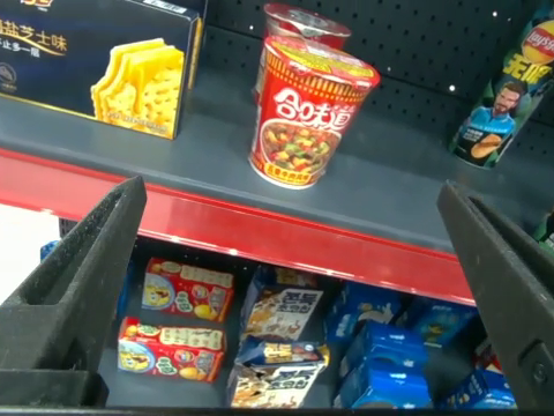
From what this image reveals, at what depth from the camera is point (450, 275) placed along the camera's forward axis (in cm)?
34.0

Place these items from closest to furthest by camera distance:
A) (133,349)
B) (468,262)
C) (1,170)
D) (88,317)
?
(88,317)
(468,262)
(1,170)
(133,349)

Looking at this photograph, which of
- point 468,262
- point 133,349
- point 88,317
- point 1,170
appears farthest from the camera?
point 133,349

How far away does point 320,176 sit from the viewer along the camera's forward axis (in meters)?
0.345

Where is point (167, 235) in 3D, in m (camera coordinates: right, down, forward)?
(-0.083, 0.021, 0.286)

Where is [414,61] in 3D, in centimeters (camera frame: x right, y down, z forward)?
(18.8, -19.9, 52.9)

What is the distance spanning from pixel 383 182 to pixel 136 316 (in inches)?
18.18

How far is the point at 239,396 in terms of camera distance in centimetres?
51.0

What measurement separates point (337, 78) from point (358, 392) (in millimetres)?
476

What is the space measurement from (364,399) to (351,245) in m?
0.341

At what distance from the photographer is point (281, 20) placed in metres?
0.390

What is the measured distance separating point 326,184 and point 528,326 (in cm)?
27.7

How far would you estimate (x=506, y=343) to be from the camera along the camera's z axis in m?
0.094

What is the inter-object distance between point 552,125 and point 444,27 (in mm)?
248

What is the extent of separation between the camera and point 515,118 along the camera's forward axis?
1.568 feet

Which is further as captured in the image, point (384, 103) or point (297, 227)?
point (384, 103)

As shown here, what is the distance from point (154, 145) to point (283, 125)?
11.2 centimetres

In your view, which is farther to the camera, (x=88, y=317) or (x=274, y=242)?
(x=274, y=242)

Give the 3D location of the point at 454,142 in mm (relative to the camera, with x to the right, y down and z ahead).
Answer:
(241, -88, 526)

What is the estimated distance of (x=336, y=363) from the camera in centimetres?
68.8

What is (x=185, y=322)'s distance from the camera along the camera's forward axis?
2.129 ft

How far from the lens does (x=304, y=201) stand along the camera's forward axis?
1.056 ft
